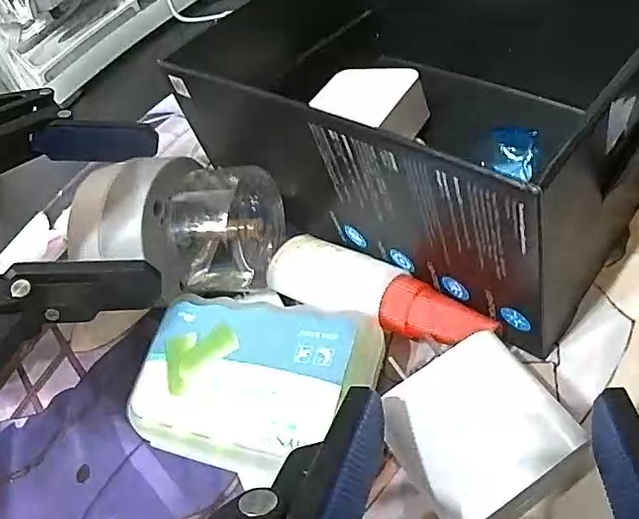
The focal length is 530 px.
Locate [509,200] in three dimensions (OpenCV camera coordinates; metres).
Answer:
(0.039, -0.013, 0.105)

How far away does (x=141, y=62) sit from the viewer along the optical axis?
426mm

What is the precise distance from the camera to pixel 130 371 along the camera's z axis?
0.679ft

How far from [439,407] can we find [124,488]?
125mm

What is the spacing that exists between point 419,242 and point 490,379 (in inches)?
1.77

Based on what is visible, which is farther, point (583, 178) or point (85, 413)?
point (85, 413)

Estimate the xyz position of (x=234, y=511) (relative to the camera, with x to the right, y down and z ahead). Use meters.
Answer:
(-0.017, 0.041, 0.081)

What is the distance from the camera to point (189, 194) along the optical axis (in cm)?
18.6

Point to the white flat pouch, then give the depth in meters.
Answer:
(489,451), 0.112 meters

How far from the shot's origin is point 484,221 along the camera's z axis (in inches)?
4.62

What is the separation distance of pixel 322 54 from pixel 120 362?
6.80 inches

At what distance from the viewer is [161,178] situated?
0.183m

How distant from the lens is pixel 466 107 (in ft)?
0.763

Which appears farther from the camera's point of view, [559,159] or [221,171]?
[221,171]

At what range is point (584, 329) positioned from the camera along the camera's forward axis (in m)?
0.149

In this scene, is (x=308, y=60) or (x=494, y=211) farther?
(x=308, y=60)

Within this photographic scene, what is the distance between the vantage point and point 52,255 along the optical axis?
11.22 inches

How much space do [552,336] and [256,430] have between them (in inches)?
3.52

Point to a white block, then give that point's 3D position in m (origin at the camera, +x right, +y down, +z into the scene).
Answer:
(377, 100), at (0.022, -0.065, 0.212)
